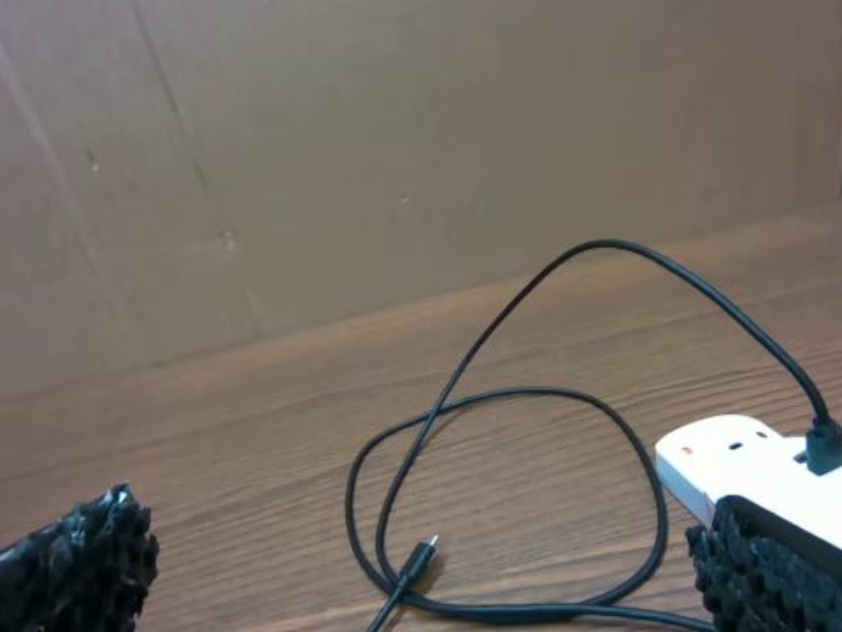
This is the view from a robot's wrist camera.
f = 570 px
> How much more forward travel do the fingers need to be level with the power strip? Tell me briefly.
0.106 m.
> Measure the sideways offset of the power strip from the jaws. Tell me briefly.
0.164 m right, more or less.
